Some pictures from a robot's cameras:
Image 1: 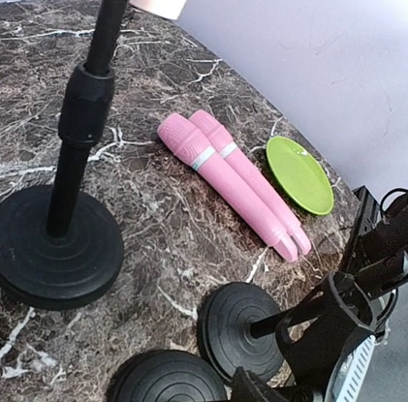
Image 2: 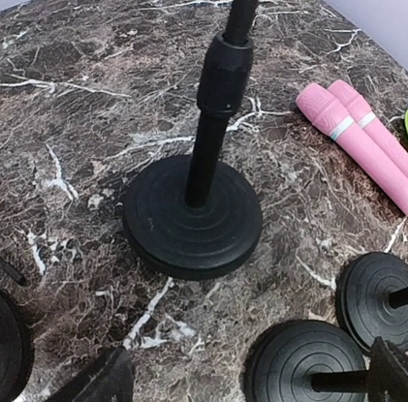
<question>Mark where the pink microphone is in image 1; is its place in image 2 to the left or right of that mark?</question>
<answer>right</answer>
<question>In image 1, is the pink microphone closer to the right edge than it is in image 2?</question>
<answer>no</answer>
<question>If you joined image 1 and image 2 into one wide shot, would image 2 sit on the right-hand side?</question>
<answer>no</answer>
